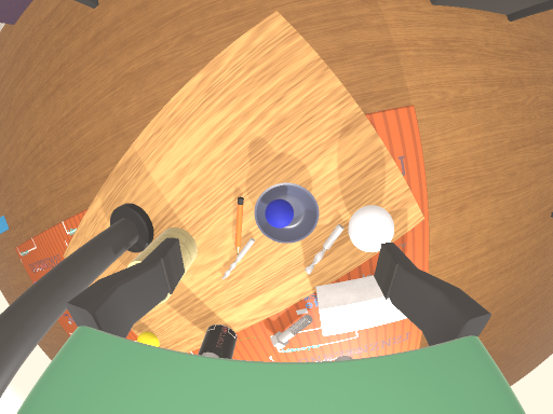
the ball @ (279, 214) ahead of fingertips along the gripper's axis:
0.185 m
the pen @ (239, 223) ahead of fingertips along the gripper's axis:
0.222 m
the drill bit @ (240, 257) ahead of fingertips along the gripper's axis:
0.222 m
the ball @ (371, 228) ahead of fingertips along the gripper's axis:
0.164 m
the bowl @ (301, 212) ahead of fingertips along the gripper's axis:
0.224 m
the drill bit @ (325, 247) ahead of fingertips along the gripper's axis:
0.215 m
